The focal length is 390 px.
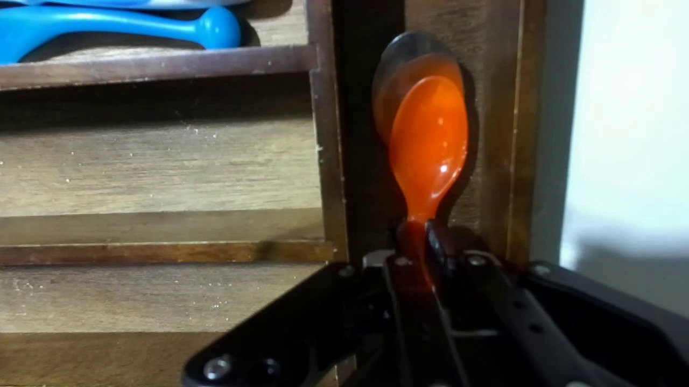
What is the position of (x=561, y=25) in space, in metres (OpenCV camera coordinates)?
(0.093, -0.074, 0.171)

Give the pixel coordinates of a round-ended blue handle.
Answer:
(215,27)

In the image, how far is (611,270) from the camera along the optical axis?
202 mm

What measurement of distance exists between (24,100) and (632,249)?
306mm

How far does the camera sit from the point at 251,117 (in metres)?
0.185

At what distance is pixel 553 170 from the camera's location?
0.189 m

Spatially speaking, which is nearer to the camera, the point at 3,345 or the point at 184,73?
the point at 184,73

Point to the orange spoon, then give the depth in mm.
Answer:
[430, 140], 161 mm

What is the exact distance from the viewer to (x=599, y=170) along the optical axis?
18.8 cm

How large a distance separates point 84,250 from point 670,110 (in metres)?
0.261

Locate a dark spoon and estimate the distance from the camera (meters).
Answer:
(400, 59), 0.163 meters

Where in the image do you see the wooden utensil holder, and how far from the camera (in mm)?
[326,135], 142 mm

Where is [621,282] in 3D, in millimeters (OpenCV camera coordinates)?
(141, 45, 203)

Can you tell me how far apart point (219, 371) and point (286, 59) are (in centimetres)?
9.9

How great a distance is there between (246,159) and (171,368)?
10.9 cm

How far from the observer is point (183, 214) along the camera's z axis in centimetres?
19.6

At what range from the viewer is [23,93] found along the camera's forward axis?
0.620ft

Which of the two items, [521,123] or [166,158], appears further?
[166,158]

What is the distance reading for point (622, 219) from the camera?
0.194 metres

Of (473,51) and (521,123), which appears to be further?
(473,51)

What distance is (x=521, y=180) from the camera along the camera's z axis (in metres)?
0.142
